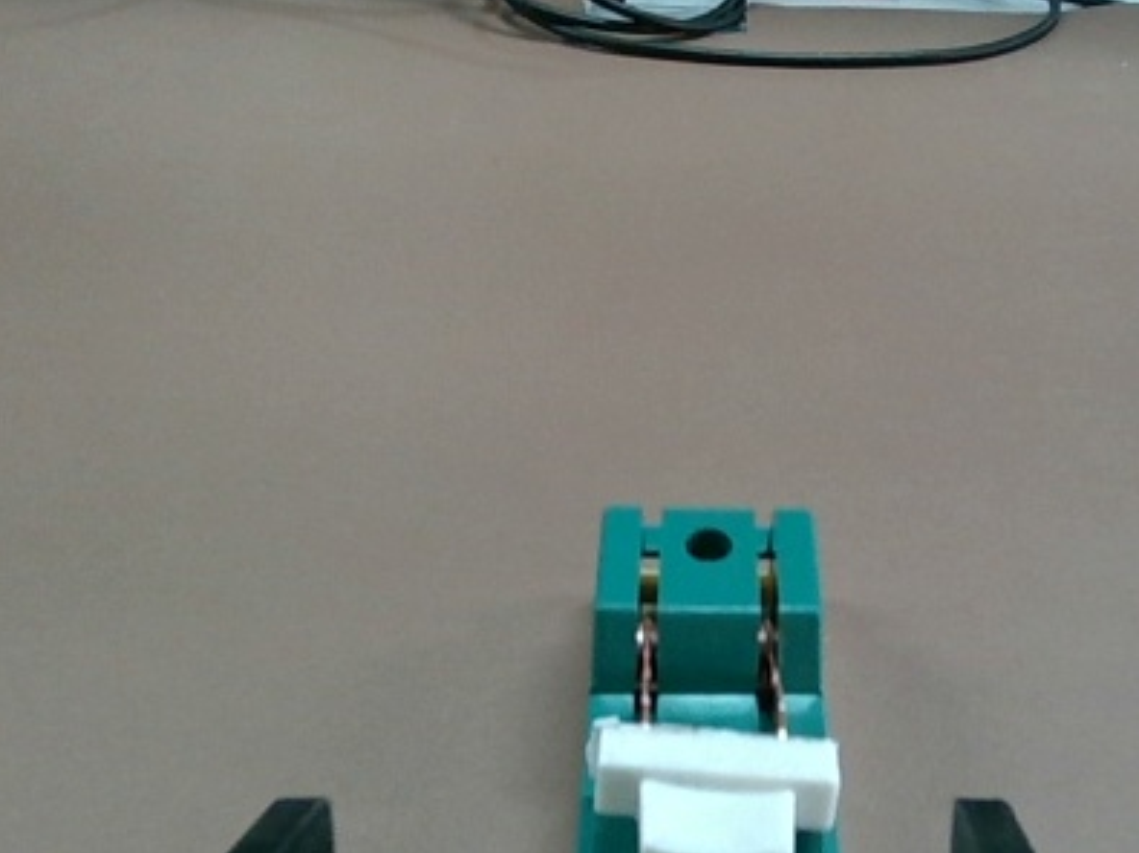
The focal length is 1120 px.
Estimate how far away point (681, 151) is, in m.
0.437
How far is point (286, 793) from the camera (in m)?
0.219
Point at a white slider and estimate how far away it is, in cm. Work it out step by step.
Location: (722, 799)
Opposite edges: (596, 793), (835, 813)
Span in the image = √((835 − 596)² + (813 − 793)²) = 240 px
Real span ≈ 3.7 cm
Depth = focal length × real span / span in the image = 1120 × 3.7 / 240 = 17.3 cm
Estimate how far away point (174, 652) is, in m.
0.244
